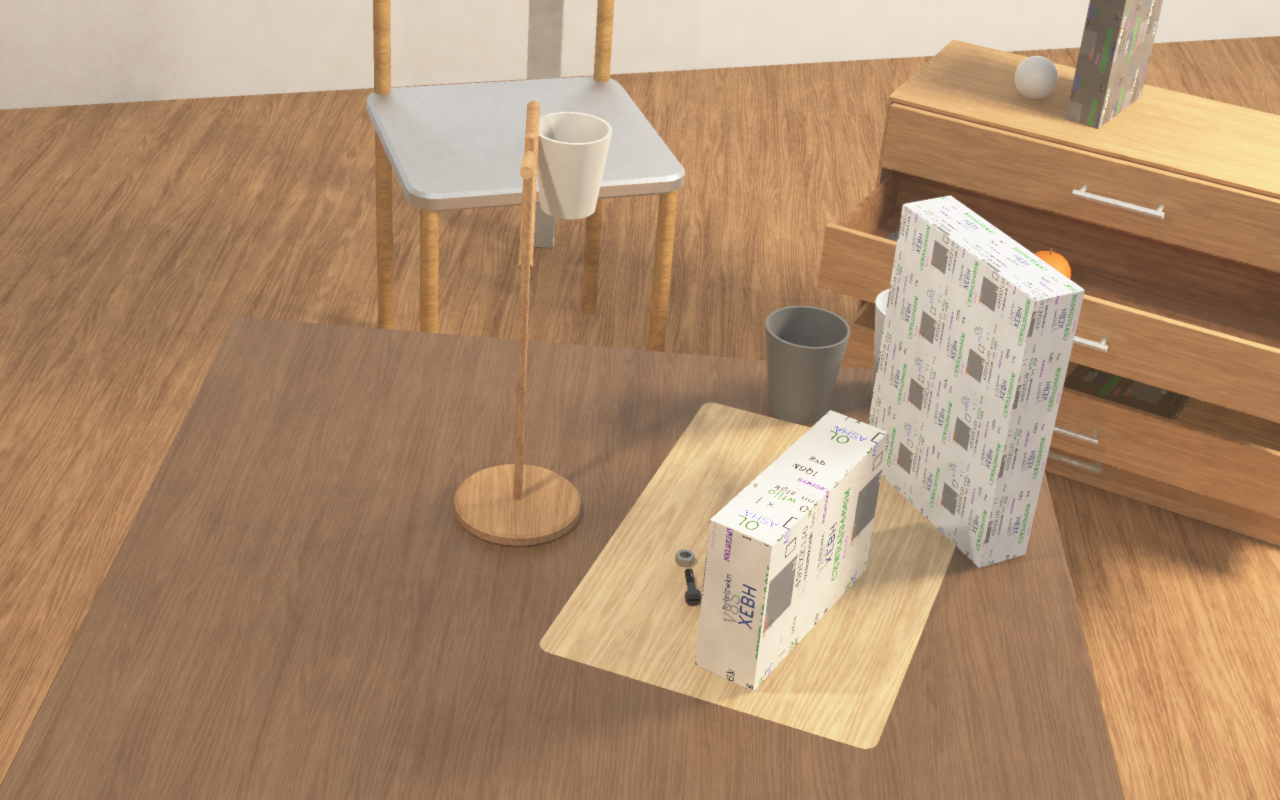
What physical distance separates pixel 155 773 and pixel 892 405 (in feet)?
2.570

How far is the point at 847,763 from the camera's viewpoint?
144.8cm

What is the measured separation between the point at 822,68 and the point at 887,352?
110.19 inches

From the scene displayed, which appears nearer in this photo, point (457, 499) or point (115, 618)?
point (115, 618)

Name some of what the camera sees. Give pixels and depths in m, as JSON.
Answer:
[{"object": "bolt", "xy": [692, 591], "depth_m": 1.601}, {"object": "box", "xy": [971, 375], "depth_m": 1.633}]

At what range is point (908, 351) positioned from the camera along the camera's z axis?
1.716 meters

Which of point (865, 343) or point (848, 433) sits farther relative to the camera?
point (865, 343)

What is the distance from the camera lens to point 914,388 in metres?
1.720

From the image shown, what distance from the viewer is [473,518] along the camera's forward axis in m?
1.676

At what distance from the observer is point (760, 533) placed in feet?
4.737

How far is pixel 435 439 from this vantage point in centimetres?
180.9

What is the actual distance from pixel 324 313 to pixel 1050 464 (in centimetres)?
131.7

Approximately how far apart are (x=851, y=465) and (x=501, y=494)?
363 millimetres

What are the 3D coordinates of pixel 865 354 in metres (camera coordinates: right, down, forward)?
(0.365, -0.074, 2.881)

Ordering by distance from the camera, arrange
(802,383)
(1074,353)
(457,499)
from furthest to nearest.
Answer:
(1074,353) → (802,383) → (457,499)

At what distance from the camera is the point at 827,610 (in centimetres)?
161.2

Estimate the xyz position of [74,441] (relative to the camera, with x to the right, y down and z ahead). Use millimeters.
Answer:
(-905, 66, 2849)

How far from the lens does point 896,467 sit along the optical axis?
69.92 inches
